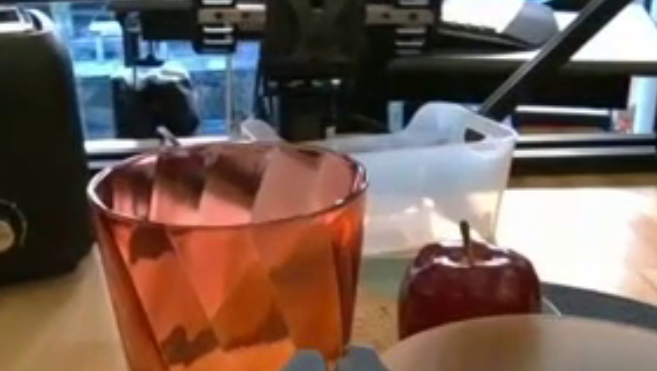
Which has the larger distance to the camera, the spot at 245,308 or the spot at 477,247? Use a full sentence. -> Of the spot at 245,308 and the spot at 477,247, the one with the larger depth is the spot at 477,247.
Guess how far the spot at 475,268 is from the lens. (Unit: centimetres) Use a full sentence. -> In this image, the depth of the spot at 475,268 is roughly 36.3 cm.
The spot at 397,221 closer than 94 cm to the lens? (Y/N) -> Y
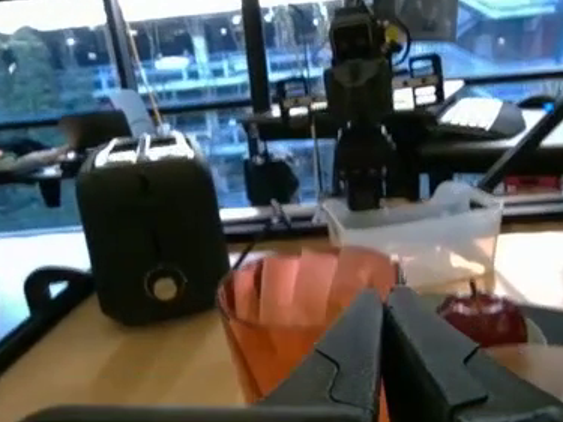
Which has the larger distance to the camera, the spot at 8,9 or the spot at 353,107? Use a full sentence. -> Of the spot at 8,9 and the spot at 353,107, the one with the larger depth is the spot at 8,9.
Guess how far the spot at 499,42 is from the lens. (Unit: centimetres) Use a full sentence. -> In this image, the depth of the spot at 499,42 is roughly 314.4 cm.
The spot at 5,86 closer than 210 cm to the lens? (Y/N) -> N
